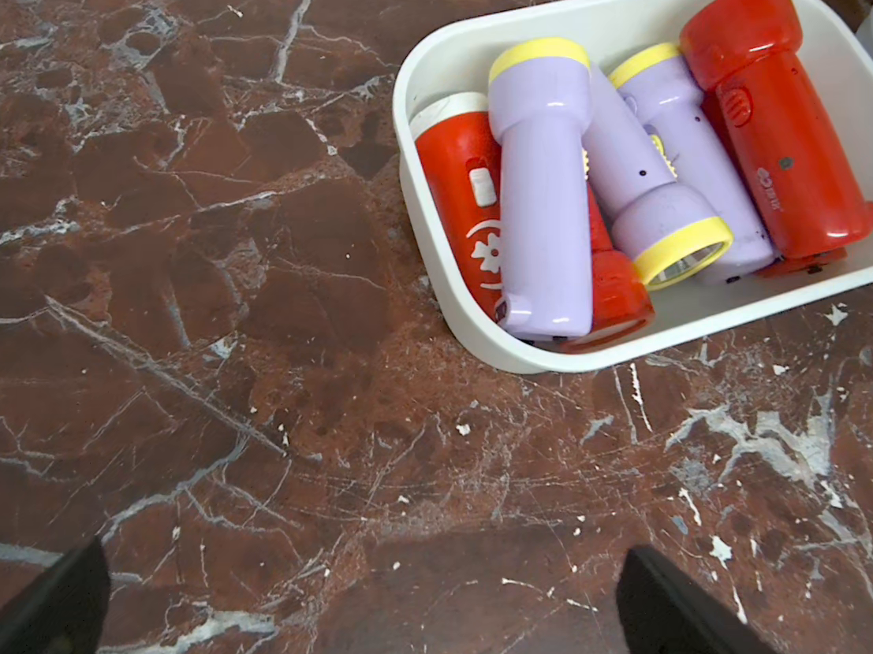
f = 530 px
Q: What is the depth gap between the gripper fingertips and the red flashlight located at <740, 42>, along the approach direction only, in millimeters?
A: ~212 millimeters
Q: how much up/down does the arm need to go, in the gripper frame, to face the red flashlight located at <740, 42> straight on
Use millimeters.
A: 66 millimeters up
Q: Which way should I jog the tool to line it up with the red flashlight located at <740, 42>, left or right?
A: right
